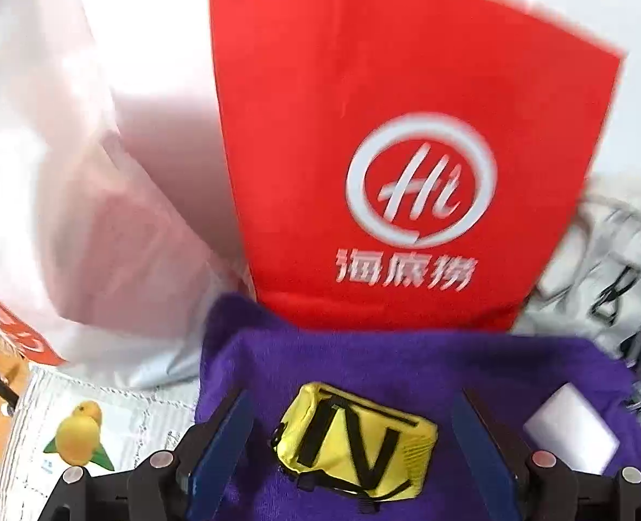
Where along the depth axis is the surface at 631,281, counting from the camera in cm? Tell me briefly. The depth of the surface at 631,281 is 20.5 cm.
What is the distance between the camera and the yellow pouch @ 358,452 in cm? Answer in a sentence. The camera is separated from the yellow pouch @ 358,452 by 19.6 cm.
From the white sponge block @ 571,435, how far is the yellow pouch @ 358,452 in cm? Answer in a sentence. The distance from the white sponge block @ 571,435 to the yellow pouch @ 358,452 is 17.0 cm.
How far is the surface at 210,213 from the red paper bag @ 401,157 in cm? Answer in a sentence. Taking depth into account, the surface at 210,213 and the red paper bag @ 401,157 are 18.5 cm apart.
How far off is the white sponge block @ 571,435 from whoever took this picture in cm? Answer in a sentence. From the look of it, the white sponge block @ 571,435 is 17.5 cm from the camera.
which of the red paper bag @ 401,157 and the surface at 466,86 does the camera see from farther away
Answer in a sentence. In terms of distance to the camera, between the red paper bag @ 401,157 and the surface at 466,86 the larger belongs to the red paper bag @ 401,157.
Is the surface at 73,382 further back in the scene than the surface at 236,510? Yep
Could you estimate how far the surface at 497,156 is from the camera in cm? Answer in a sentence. The estimated depth of the surface at 497,156 from the camera is 16.0 cm.
